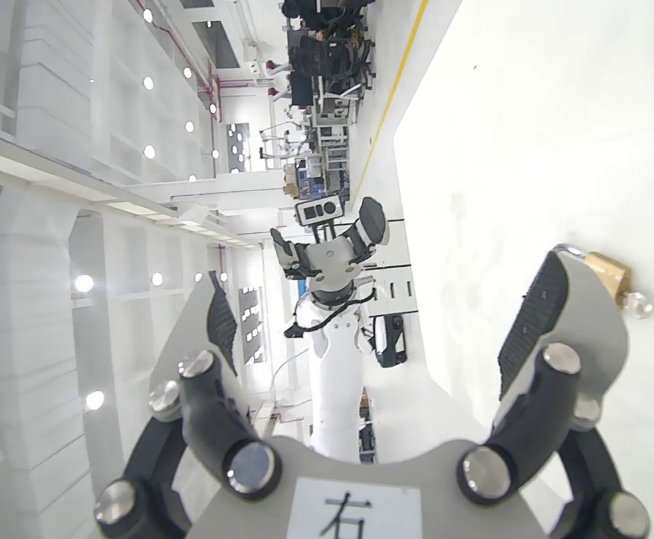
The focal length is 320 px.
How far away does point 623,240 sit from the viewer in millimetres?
198

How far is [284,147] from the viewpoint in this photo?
5459mm

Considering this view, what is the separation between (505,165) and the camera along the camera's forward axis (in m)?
0.32

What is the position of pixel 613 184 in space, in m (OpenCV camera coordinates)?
(0.197, -0.059, 0.197)

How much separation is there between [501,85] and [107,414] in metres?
4.75

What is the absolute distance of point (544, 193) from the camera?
265 mm

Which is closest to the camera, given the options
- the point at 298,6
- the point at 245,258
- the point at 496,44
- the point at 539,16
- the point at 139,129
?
the point at 539,16

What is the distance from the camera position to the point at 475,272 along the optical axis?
1.400 ft

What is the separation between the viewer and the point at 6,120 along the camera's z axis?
2729 millimetres

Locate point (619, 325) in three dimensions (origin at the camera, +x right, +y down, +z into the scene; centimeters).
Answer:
(7.3, 1.4, 7.3)

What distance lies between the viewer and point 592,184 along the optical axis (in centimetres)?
21.3

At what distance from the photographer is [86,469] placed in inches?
134.92

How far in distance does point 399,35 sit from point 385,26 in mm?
462

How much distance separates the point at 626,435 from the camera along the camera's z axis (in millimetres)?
222

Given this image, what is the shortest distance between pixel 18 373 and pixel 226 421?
4.01 m

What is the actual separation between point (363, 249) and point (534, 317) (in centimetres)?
30.3

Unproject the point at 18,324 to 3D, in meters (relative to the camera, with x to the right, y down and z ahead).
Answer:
(-2.775, 0.494, 2.910)

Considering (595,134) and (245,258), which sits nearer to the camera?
(595,134)

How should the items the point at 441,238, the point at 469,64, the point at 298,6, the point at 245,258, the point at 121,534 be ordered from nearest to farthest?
the point at 121,534
the point at 469,64
the point at 441,238
the point at 298,6
the point at 245,258

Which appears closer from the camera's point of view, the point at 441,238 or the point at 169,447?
the point at 169,447

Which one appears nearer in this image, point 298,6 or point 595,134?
point 595,134

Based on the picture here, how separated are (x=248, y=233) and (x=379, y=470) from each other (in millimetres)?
6259

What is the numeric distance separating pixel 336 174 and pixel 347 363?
5.30 metres
